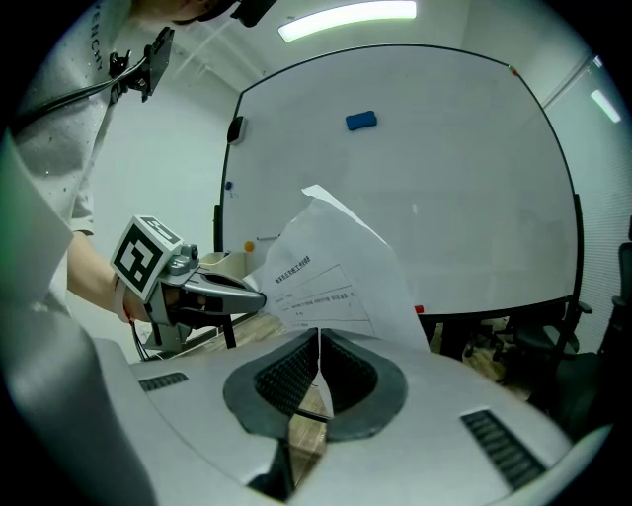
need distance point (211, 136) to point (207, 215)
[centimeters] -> Approx. 97.9 cm.
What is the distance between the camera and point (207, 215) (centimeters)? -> Approx. 139.5 cm.
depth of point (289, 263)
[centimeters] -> Approx. 16.1 cm.
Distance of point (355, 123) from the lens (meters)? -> Approx. 0.276 m.
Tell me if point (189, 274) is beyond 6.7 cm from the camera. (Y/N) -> Y.
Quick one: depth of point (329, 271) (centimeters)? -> Approx. 12.8 cm.
